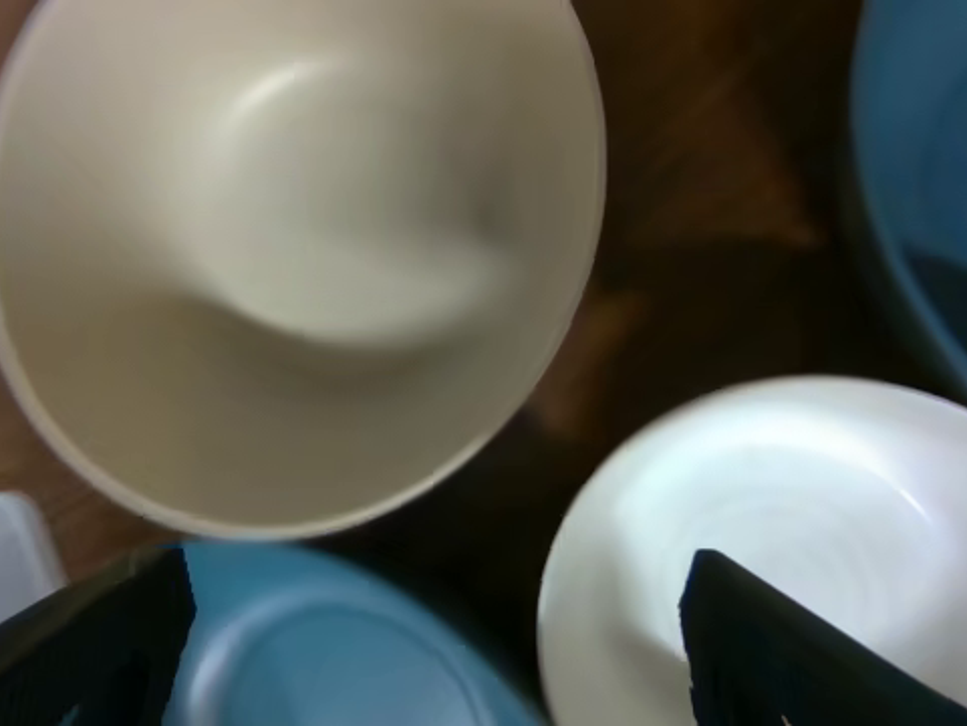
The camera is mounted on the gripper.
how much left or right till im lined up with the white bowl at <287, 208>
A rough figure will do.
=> That's 5 centimetres to the left.
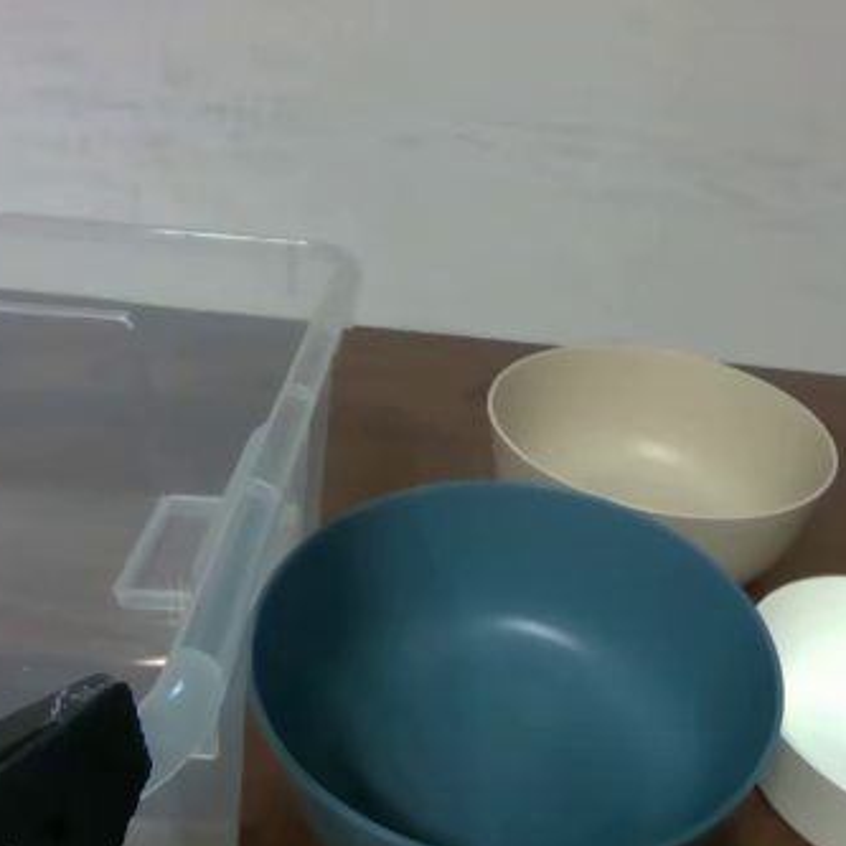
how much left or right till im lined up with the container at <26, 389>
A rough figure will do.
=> That's 22 centimetres to the left.
